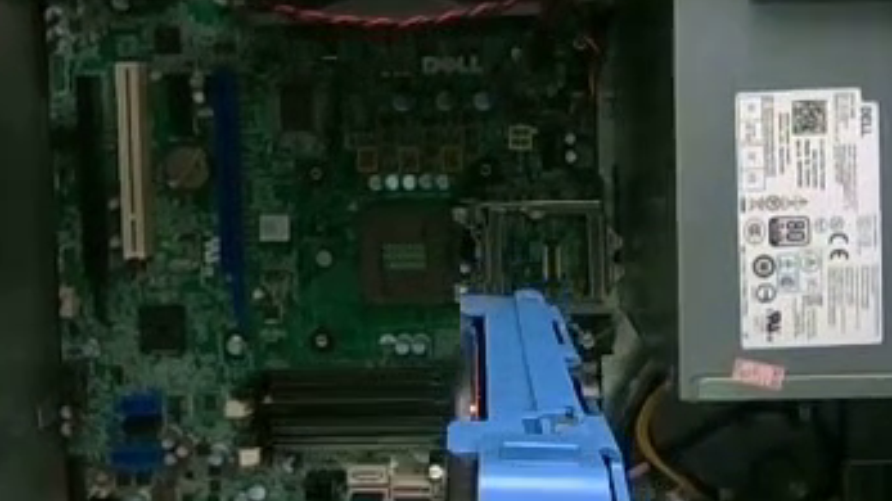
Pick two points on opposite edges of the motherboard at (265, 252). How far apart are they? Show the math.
Physical size ~ 24.5 cm
Endpoints: (60, 256), (608, 248)
Apparent size = sqrt((608 - 60)**2 + (256 - 248)**2) = 548 px
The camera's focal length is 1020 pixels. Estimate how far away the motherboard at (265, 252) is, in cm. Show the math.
Depth = focal length * physical size / apparent size = 1020 * 24.5 / 548 = 45.6 cm
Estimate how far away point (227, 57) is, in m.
0.452
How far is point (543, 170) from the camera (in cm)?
44.8
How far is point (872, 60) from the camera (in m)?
0.302
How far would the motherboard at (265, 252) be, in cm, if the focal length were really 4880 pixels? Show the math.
Depth = focal length * physical size / apparent size = 4880 * 24.5 / 548 = 218.2 cm
